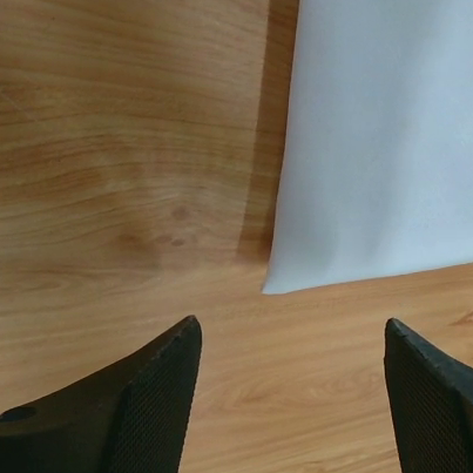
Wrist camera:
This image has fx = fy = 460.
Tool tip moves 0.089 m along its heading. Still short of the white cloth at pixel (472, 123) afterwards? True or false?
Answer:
false
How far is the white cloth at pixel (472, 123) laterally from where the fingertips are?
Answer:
6.2 cm right
